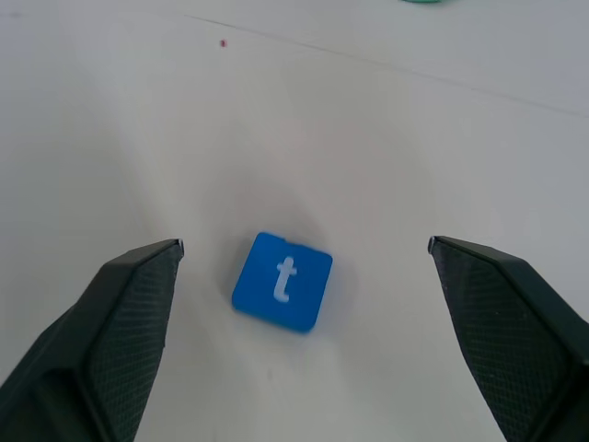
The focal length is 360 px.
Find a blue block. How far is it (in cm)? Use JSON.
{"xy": [279, 290], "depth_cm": 13.4}
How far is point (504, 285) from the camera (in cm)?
7.0
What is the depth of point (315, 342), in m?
0.140
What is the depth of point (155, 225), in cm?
15.8
